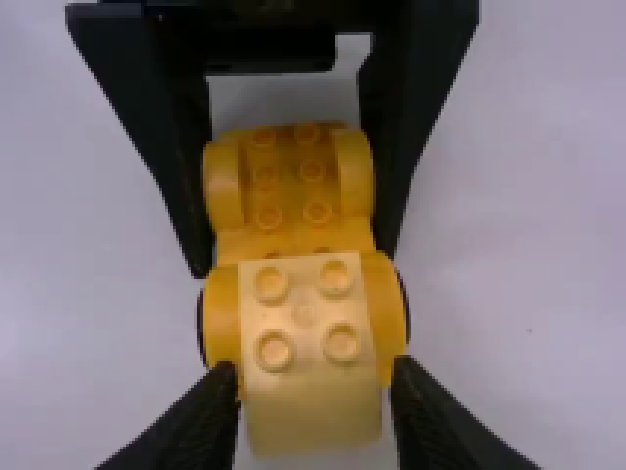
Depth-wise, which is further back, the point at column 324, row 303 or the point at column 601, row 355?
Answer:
the point at column 601, row 355
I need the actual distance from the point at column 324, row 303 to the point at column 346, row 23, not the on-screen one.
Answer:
about 0.082 m
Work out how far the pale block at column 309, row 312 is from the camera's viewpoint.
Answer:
about 0.099 m
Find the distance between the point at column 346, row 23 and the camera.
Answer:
about 0.114 m
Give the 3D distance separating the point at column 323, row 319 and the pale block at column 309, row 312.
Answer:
about 0.004 m
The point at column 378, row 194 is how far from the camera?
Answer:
about 0.125 m
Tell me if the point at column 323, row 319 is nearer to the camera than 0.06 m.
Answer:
nope
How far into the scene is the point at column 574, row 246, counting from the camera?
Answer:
about 0.147 m
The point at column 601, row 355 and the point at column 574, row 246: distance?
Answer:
about 0.041 m
